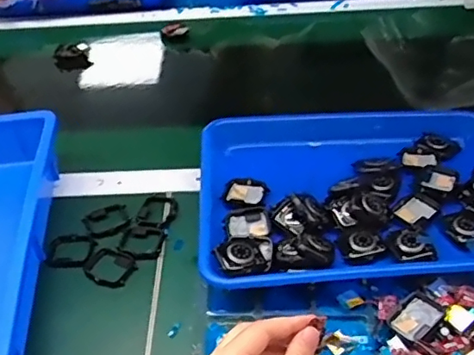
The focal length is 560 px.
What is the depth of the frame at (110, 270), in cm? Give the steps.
Opposite edges: (124, 251), (97, 285)
True span: about 4.2 cm
Span in the image = sqrt((124 - 97)^2 + (285 - 251)^2) = 43 px
Depth = focal length * true span / span in the image = 560 * 4.2 / 43 = 54.7 cm
